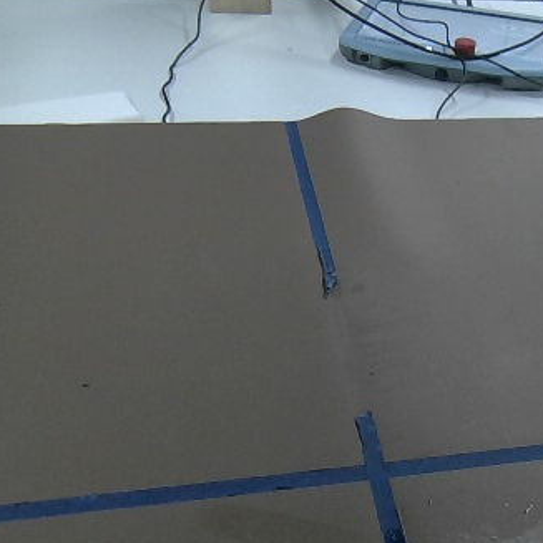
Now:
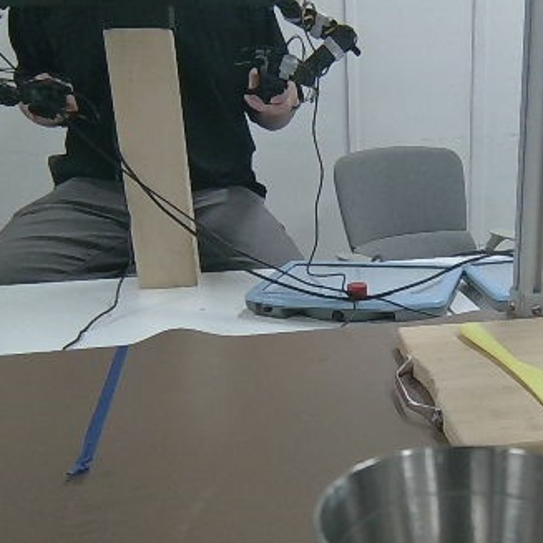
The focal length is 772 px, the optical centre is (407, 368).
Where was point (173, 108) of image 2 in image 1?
out of view
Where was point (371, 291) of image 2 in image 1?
[479, 50]
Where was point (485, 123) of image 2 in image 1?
out of view
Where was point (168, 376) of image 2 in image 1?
[357, 168]
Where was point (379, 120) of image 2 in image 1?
out of view
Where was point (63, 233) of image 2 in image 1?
out of view
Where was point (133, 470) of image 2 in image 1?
[380, 285]
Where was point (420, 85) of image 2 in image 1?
out of view
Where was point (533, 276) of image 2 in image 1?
out of view
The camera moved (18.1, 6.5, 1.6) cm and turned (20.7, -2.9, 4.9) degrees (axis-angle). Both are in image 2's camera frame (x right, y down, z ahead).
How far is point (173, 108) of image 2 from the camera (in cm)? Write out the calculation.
Same point in image 1: out of view, so can't triangulate
Estimated depth ≈ 119.5 cm
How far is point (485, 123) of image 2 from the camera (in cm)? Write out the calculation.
Same point in image 1: out of view, so can't triangulate
Estimated depth ≈ 261.8 cm
